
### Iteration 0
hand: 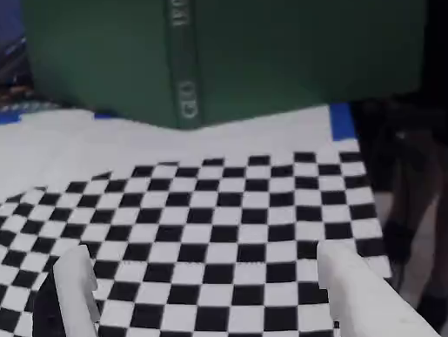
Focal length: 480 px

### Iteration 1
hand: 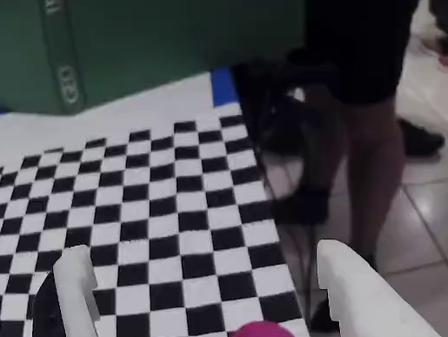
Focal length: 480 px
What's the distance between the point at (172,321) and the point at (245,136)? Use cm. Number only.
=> 18.7
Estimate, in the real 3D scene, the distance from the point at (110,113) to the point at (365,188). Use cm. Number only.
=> 69.0
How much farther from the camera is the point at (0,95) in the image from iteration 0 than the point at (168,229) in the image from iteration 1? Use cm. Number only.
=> 33.6
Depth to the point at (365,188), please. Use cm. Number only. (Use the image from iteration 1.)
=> 99.0
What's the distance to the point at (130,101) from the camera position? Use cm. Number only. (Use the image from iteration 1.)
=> 46.2
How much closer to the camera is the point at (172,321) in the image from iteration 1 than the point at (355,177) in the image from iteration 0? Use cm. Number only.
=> 14.2
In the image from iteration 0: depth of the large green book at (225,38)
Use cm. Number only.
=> 43.9
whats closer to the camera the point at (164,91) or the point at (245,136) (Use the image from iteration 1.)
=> point at (245,136)
